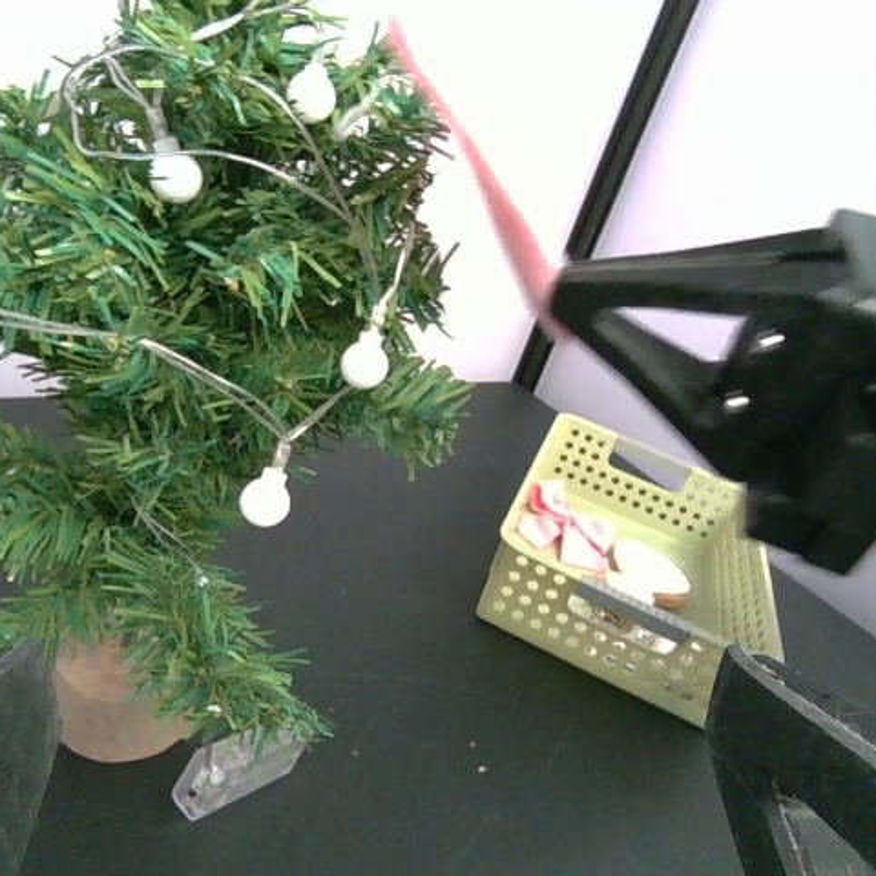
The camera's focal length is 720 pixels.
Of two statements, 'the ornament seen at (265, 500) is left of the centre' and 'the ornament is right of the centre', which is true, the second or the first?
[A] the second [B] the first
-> [B]
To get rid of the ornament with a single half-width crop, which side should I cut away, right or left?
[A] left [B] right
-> [A]
